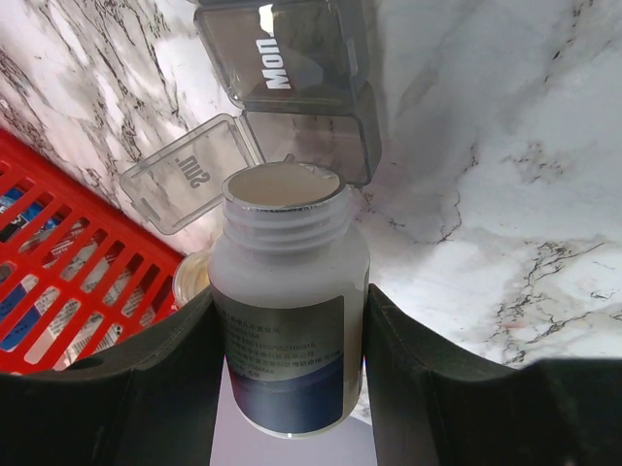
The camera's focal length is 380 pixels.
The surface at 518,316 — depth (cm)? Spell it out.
eighteen centimetres
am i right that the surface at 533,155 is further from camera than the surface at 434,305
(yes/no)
no
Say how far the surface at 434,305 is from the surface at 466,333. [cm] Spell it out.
three centimetres
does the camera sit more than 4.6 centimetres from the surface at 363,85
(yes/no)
yes
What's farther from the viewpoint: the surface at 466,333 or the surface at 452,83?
the surface at 466,333
